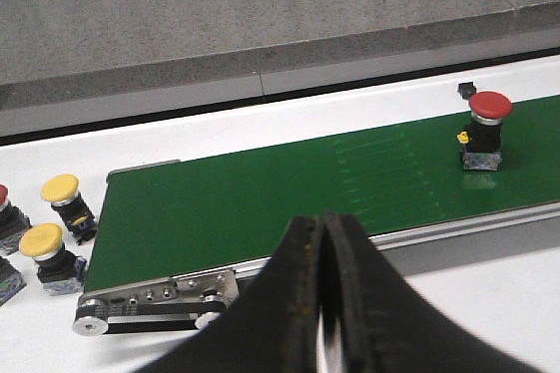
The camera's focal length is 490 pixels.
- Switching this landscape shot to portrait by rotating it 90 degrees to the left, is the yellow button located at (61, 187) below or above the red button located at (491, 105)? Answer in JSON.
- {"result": "below"}
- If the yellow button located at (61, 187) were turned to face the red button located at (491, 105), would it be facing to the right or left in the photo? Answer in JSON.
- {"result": "right"}
